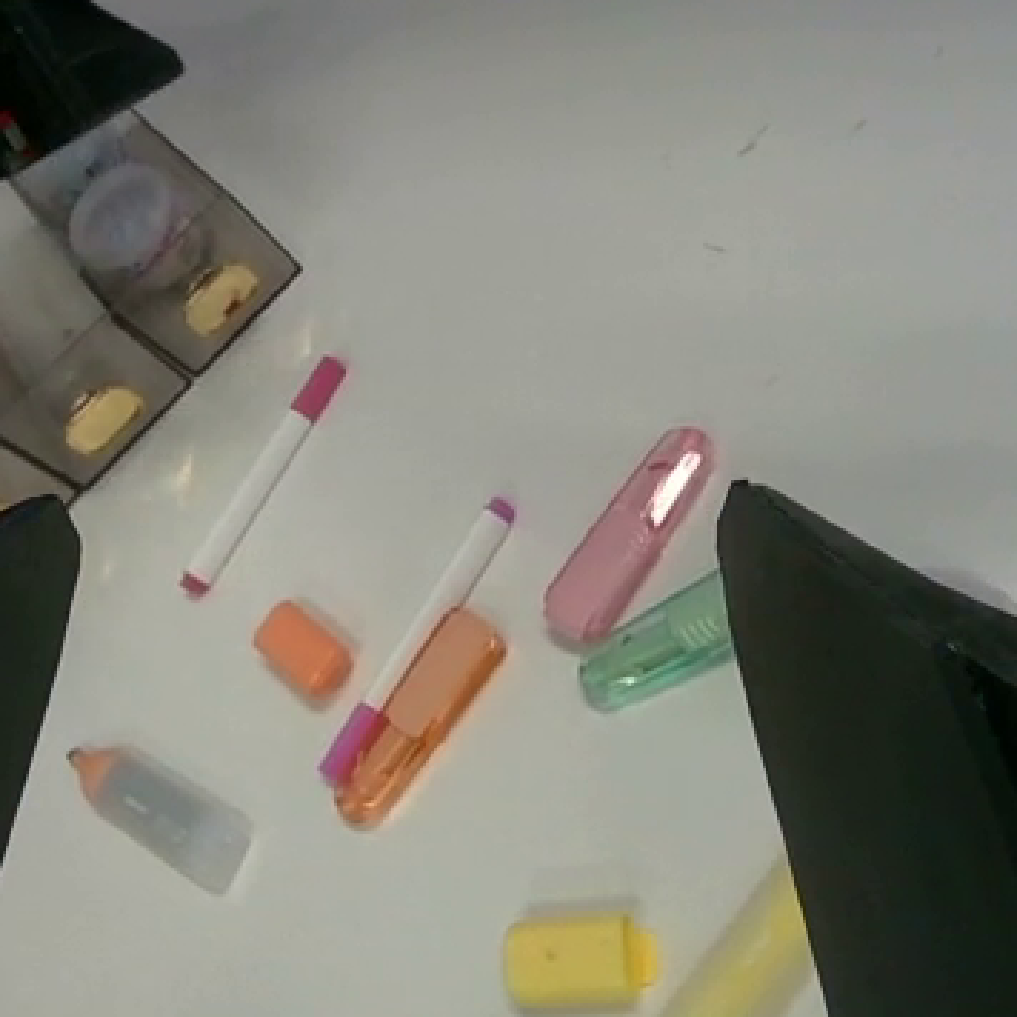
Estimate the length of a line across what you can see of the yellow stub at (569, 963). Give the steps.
True span ≈ 4.5 cm
Edge pixels: (506, 967), (657, 958)
Apparent span = √((657 − 506)² + (967 − 958)²) = 151 px
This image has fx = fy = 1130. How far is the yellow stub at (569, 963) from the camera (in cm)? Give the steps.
Depth = focal length × true span / apparent span = 1130 × 4.5 / 151 = 33.7 cm
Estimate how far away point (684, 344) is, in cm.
44.0
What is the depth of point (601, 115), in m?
0.525
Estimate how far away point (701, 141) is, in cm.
48.8
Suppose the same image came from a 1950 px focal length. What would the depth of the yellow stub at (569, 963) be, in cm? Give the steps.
Depth = focal length × true span / apparent span = 1950 × 4.5 / 151 = 58.1 cm
